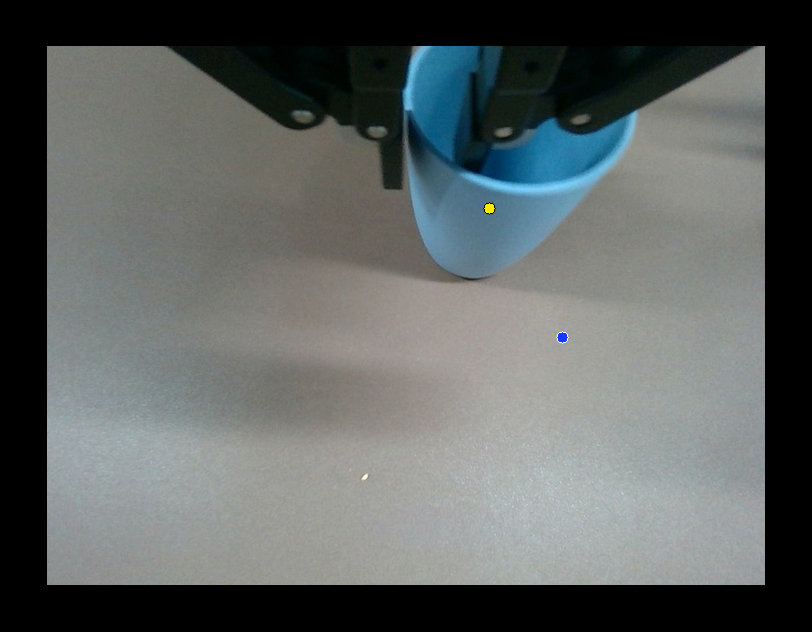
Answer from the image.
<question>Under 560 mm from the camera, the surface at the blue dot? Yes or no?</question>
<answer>Yes.</answer>
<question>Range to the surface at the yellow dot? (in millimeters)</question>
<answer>Roughly 152 mm.</answer>
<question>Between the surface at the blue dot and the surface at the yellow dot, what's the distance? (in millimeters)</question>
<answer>Roughly 105 mm.</answer>
